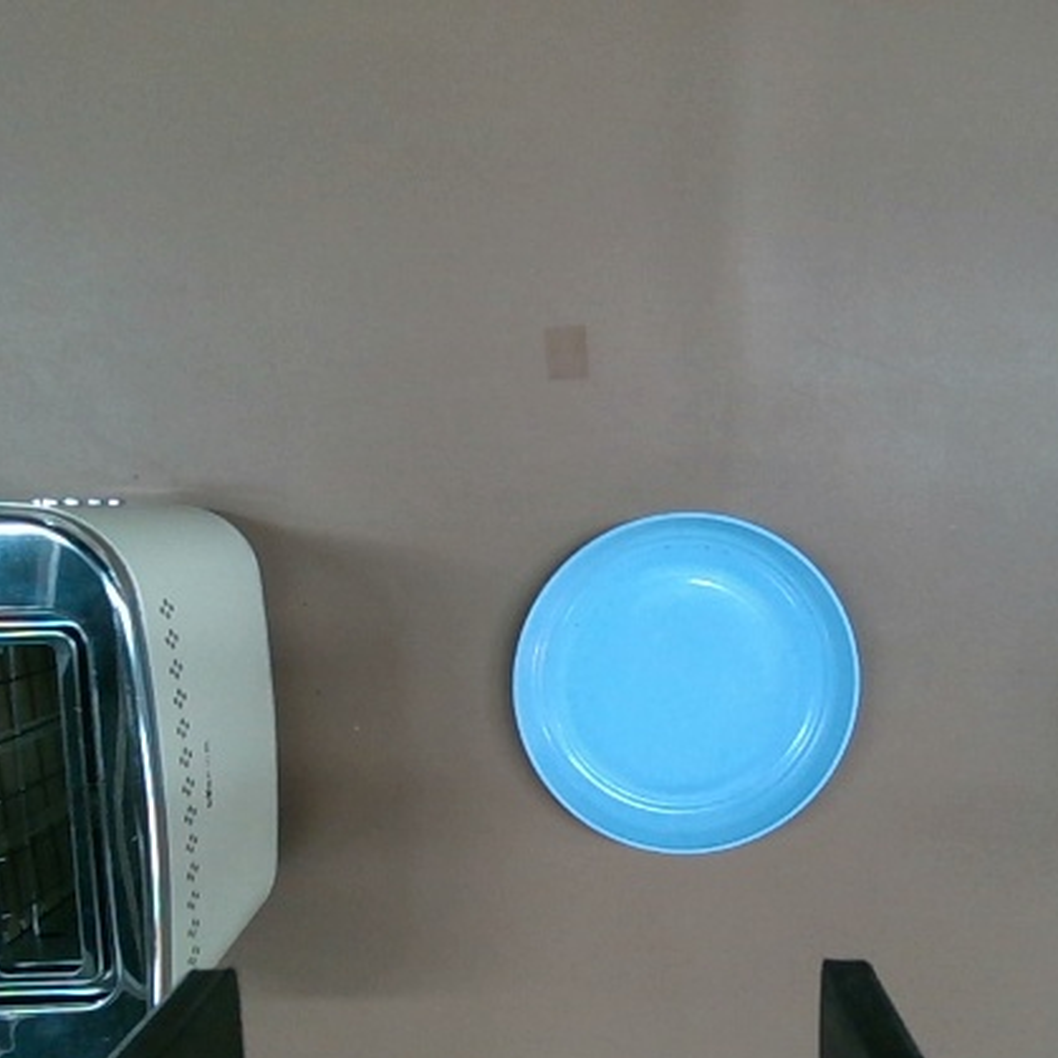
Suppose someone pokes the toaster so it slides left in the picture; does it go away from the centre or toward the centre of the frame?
Away from the centre
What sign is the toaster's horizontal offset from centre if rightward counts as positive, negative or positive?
Negative
